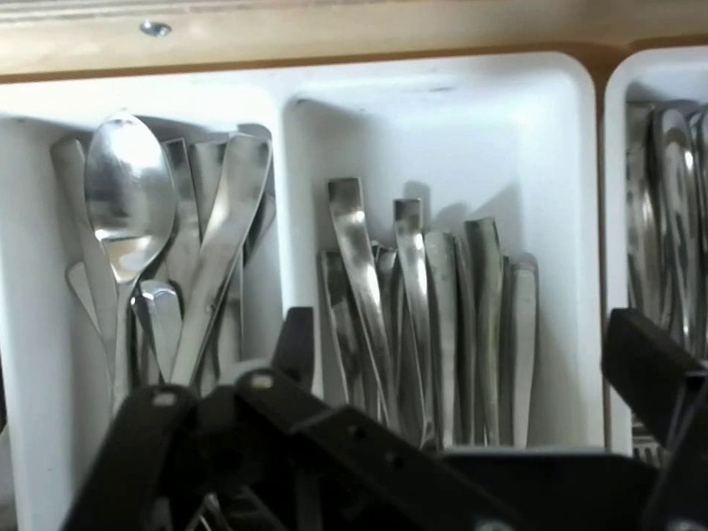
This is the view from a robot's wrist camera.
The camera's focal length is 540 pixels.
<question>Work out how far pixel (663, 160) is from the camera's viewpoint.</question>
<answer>Its depth is about 23.9 centimetres.</answer>
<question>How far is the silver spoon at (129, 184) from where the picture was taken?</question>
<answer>Its depth is about 23.6 centimetres.</answer>
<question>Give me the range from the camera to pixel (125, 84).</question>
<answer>About 22.0 centimetres from the camera.</answer>
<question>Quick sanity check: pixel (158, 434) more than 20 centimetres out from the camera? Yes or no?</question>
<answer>no</answer>
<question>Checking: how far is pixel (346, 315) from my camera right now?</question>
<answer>Looks like 25.0 centimetres.</answer>
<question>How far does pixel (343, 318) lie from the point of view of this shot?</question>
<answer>25.0 centimetres from the camera.</answer>
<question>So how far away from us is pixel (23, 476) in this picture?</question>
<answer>Roughly 22.6 centimetres from the viewpoint.</answer>
